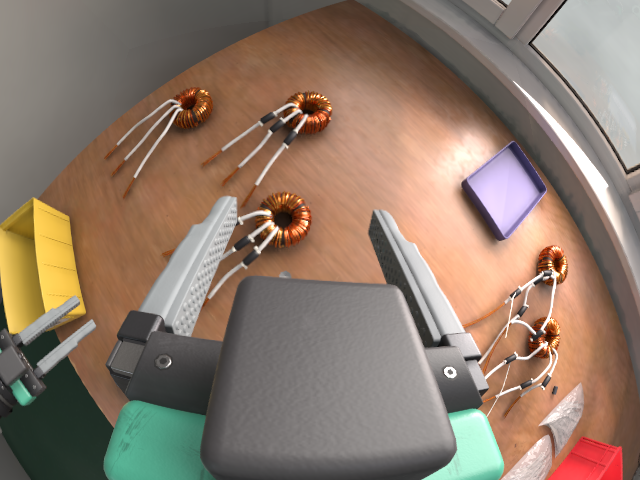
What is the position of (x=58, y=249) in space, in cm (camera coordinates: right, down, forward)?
(-52.5, 1.9, 39.4)

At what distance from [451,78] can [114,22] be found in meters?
1.21

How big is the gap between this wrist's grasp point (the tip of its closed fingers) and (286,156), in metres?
0.40

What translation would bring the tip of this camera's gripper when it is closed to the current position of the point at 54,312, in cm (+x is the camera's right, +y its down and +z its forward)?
(-31.2, 10.3, 5.8)

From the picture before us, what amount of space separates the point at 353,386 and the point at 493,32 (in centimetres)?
93.9

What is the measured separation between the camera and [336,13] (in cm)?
65.4

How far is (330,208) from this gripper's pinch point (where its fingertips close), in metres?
0.35

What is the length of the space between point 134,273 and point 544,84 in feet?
3.64

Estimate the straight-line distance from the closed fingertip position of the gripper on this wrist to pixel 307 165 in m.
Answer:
0.39

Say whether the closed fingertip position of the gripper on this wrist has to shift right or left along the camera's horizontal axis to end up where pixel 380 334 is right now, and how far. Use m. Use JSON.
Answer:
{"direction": "right", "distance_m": 0.019}

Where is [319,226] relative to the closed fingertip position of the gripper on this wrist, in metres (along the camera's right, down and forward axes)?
(0.009, -0.010, 0.342)

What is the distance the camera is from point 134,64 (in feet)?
2.89

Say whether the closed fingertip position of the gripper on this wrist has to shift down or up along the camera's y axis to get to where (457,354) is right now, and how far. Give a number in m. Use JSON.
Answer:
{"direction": "down", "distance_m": 0.045}

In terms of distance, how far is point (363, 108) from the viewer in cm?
57.6

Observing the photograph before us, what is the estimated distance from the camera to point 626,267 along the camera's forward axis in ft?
1.52

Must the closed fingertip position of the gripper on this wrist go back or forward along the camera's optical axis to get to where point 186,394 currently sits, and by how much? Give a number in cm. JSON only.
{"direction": "back", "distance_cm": 12.1}

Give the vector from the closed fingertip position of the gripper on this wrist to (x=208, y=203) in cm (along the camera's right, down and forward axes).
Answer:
(-20.0, -5.4, 33.2)

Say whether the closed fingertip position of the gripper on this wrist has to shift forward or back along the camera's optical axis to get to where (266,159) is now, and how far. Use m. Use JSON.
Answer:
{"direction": "forward", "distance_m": 0.360}

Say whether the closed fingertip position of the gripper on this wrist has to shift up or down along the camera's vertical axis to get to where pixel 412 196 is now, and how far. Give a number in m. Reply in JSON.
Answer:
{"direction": "up", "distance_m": 0.072}

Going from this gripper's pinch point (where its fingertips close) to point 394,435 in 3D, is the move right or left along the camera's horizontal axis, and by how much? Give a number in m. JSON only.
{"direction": "right", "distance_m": 0.018}
